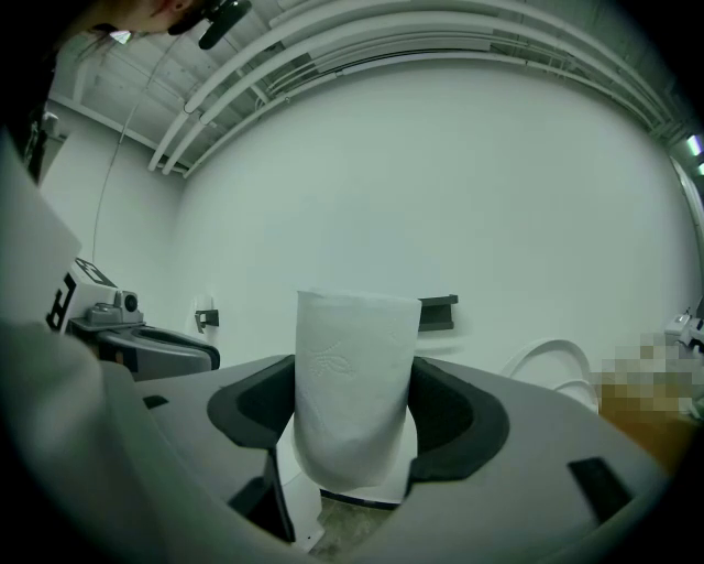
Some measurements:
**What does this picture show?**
It shows a gripper holding a white embossed paper roll upright in a room with pale walls and pipes overhead.

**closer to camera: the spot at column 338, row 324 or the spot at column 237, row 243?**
spot at column 338, row 324

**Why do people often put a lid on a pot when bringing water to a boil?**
The lid traps heat, so the water boils sooner.

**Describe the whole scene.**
A wide fisheye view shows a gripper with grey and black jaws holding a white paper roll with an embossed pattern. Behind it is a large, plain pale wall with a dark bracket-like fixture on it. Long pipes run along the ceiling, and a blurred patch covers something near the right edge.

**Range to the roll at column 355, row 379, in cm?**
6.3

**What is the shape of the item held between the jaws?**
Roughly cylindrical

